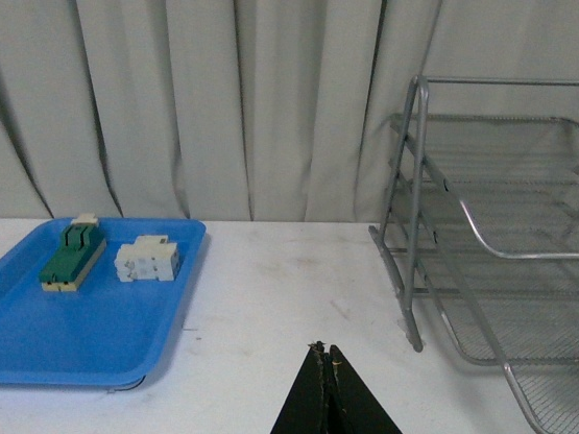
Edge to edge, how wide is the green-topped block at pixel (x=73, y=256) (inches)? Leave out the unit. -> 2.2
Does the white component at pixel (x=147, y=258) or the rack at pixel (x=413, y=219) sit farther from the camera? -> white component
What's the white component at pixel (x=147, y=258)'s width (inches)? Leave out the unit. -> 3.3
